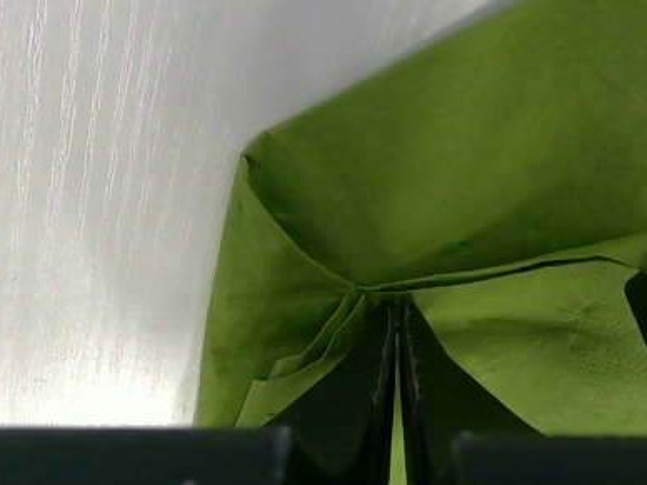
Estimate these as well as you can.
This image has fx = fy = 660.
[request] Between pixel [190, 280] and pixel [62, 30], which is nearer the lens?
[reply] pixel [62, 30]
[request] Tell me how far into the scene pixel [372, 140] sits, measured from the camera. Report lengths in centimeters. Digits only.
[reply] 12.9
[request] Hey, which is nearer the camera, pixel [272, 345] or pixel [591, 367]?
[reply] pixel [272, 345]
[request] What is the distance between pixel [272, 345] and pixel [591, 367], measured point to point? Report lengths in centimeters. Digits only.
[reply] 8.9
